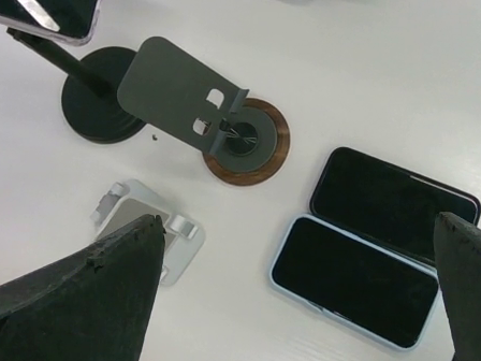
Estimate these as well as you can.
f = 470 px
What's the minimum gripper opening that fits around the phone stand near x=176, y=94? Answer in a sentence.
For the phone stand near x=176, y=94, the width is 0.067 meters.
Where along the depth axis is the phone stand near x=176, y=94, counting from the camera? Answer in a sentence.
From where the picture was taken, the phone stand near x=176, y=94 is about 0.391 meters away.
